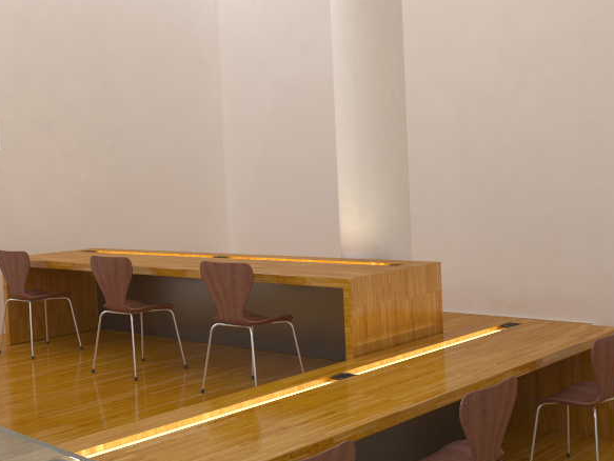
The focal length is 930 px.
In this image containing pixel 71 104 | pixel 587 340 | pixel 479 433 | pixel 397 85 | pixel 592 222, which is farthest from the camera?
pixel 71 104

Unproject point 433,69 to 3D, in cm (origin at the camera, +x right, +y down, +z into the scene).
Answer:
(97, -123, 707)

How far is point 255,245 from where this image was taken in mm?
8564

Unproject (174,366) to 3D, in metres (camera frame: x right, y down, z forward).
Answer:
(-0.78, 0.81, 5.63)

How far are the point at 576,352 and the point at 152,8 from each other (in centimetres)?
514

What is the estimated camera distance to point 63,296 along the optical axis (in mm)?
6406

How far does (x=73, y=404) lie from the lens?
4.83m

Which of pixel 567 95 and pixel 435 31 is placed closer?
pixel 567 95

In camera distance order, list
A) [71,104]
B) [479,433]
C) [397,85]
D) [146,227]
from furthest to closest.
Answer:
[146,227]
[71,104]
[397,85]
[479,433]

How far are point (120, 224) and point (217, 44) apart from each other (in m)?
1.98

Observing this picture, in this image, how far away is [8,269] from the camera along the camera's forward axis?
6227mm

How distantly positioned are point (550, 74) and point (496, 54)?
0.47 m

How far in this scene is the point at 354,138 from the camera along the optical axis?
5.40 meters

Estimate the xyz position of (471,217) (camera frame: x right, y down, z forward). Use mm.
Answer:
(1233, -99, 6950)

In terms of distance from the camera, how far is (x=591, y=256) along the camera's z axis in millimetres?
6313

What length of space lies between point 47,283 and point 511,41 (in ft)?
12.3

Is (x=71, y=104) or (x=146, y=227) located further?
(x=146, y=227)

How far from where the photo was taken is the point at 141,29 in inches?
317

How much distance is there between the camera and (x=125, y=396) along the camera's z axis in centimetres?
495

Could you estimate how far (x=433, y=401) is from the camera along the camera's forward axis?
364cm

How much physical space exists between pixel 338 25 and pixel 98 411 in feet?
8.25

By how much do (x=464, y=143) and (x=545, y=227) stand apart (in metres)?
0.90

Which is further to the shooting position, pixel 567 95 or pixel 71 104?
pixel 71 104
